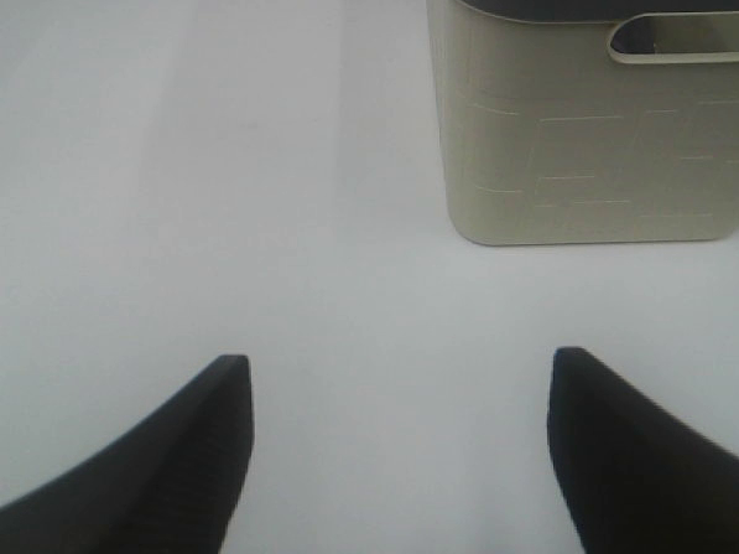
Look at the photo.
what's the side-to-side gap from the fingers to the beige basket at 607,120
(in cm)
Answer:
Right by 12.4 centimetres
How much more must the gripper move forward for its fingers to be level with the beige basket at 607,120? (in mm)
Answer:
Around 247 millimetres
